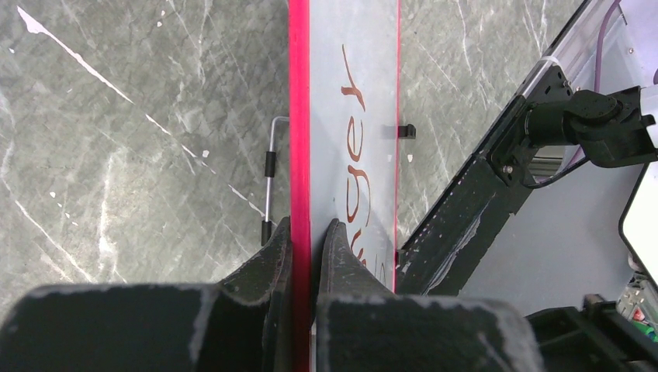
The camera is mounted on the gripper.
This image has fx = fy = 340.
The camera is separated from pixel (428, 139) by 435 mm.
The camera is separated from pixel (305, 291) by 107 mm.
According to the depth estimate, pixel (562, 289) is 589 mm from the camera.
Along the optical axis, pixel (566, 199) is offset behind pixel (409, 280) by 124 mm.
